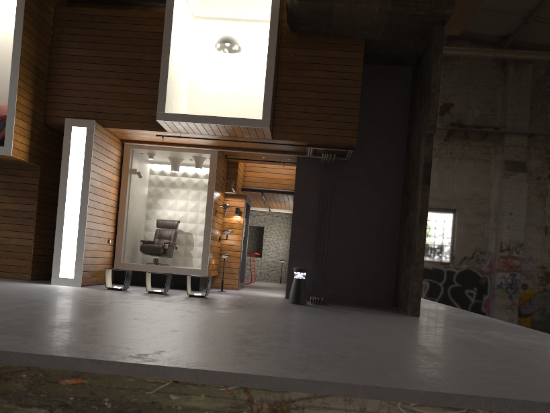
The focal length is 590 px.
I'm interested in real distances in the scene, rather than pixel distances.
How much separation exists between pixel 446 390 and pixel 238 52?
8.89 m

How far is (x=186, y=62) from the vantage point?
12075mm

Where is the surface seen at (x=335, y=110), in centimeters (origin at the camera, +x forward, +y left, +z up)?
(1140, -113, 180)

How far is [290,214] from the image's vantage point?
22.1 m

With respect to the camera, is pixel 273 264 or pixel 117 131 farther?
pixel 273 264

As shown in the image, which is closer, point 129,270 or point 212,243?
point 129,270

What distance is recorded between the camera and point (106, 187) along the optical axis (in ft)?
39.0

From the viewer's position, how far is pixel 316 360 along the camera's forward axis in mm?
4665

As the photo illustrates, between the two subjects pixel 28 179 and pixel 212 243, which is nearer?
pixel 28 179

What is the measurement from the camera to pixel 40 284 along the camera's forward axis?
1061 cm

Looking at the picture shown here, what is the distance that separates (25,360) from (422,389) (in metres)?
2.68

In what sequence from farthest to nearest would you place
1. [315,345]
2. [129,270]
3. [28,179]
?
1. [28,179]
2. [129,270]
3. [315,345]

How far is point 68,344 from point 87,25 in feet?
29.0

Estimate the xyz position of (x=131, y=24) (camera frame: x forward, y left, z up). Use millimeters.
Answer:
(11722, 2768, 3488)

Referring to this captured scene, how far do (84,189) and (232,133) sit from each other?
2909mm

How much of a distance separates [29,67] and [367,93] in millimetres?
6672

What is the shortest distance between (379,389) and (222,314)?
4.23 meters

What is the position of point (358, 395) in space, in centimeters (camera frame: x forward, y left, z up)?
(385, -55, -125)

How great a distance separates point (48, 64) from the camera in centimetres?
1167

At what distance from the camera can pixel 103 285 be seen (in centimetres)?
1193

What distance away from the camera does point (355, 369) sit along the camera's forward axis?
4.41 meters

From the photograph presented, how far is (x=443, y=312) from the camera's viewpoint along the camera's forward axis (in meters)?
12.3

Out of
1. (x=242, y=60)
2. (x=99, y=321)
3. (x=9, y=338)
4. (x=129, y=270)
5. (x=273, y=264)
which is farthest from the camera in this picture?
(x=273, y=264)
